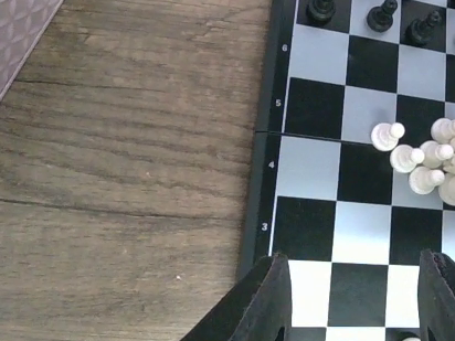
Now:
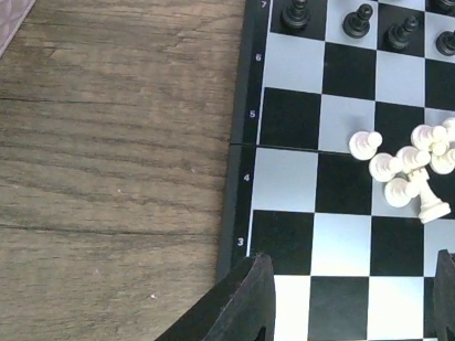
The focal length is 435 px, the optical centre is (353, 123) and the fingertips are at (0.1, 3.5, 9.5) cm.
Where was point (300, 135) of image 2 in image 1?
[324, 125]
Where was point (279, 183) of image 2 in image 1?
[303, 171]
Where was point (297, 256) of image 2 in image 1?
[319, 242]
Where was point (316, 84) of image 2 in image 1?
[340, 75]
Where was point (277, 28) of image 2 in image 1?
[303, 20]
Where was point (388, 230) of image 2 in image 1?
[407, 220]
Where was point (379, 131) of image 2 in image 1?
[401, 123]
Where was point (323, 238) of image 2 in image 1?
[344, 226]
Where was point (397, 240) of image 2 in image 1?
[416, 230]
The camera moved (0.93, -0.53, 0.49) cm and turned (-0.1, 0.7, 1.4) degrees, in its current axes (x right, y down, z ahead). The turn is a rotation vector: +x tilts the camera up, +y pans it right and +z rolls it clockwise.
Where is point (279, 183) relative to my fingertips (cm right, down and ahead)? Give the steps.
Match in image 1: (303, 171)
Lens distortion: small
Without the rotation = (303, 171) rotated by (0.1, -0.7, -1.4) degrees = (299, 172)
Parallax in x = 299 − 279 = 20 px
Pixels from centre = 299 − 353 = -54 px
Depth = (focal length × move right − pixels from centre × move ahead) / parallax = (435 × 0.93 − (-54) × 0.49) / 20 = (404.55 − (-26.46)) / 20 = 431.01 / 20 = 21.6 cm
Right of the camera = (x − centre x) × depth / focal length = (279 − 353) × 21.6 / 435 = -3.7 cm
Down from the camera = (y − centre y) × depth / focal length = (183 − 123) × 21.6 / 435 = 3.0 cm
Offset = (right, down, depth) − fingertips = (-3.7, 3.0, 21.6) − (0.1, 3.5, 9.5) = (-3.8, -0.5, 12.1) cm
Between the fingers? no
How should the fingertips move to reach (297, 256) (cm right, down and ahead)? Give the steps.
Match in image 1: (319, 242)
Lens distortion: small
Without the rotation = (319, 242) rotated by (0.1, -0.7, -1.4) degrees = (317, 242)
Parallax in x = 317 − 297 = 20 px
Pixels from centre = 317 − 353 = -36 px
Depth = (focal length × move right − pixels from centre × move ahead) / parallax = (435 × 0.93 − (-36) × 0.49) / 20 = (404.55 − (-17.64)) / 20 = 422.19 / 20 = 21.1 cm
Right of the camera = (x − centre x) × depth / focal length = (297 − 353) × 21.1 / 435 = -2.7 cm
Down from the camera = (y − centre y) × depth / focal length = (256 − 123) × 21.1 / 435 = 6.5 cm
Offset = (right, down, depth) − fingertips = (-2.7, 6.5, 21.1) − (0.1, 3.5, 9.5) = (-2.8, 3.0, 11.6) cm
Between the fingers? no
